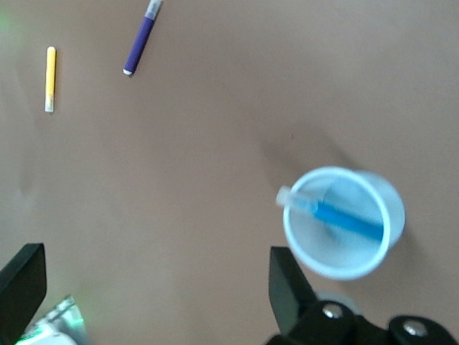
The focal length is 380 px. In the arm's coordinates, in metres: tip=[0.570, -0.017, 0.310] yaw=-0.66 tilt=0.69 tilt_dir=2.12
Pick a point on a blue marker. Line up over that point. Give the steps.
Blue marker: at (346, 217)
Spot straight below the gripper: (348, 194)
Error right in the picture ≈ 0.010 m
Error up in the picture ≈ -0.015 m
Picture right, in the arm's axes = (cos(yaw), sin(yaw)) = (cos(-0.66), sin(-0.66)) = (0.790, -0.613)
Picture up, in the arm's axes = (-sin(yaw), cos(yaw)) = (0.613, 0.790)
Move = error right * picture right + error up * picture up = 0.010 * (0.790, -0.613) + (-0.015) * (0.613, 0.790) = (-0.001, -0.018) m
Target = tip + move = (0.570, -0.017) + (-0.001, -0.018) = (0.569, -0.035) m
Distance to move = sqrt((-0.001)^2 + (-0.018)^2) = 0.018 m
Lined up already (within 0.02 m)? 0.018 < 0.02, so yes
